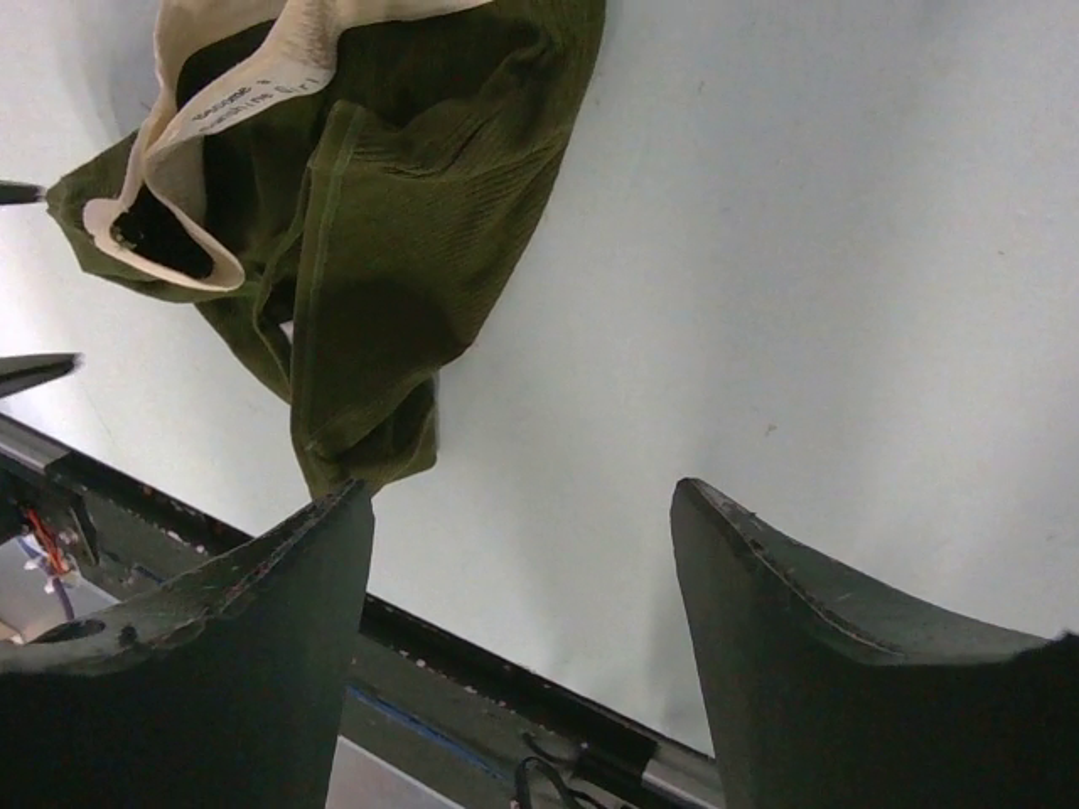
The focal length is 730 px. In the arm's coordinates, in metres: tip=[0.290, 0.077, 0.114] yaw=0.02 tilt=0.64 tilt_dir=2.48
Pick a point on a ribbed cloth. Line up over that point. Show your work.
Ribbed cloth: at (383, 181)
Going straight down, the gripper lands at: (687, 324)
Error right in the picture ~ -0.079 m
Error up in the picture ~ 0.045 m
Picture right, in the arm's axes = (cos(yaw), sin(yaw)) = (cos(0.02), sin(0.02)) = (1.000, 0.020)
Picture up, in the arm's axes = (-sin(yaw), cos(yaw)) = (-0.020, 1.000)
Move = error right * picture right + error up * picture up = -0.079 * (1.000, 0.020) + 0.045 * (-0.020, 1.000) = (-0.080, 0.043) m
Target = tip + move = (0.290, 0.077) + (-0.080, 0.043) = (0.210, 0.120) m
Distance to move = sqrt((-0.080)**2 + 0.043**2) = 0.091 m
Lined up before the move (within 0.02 m)? 0.091 >= 0.02, so no
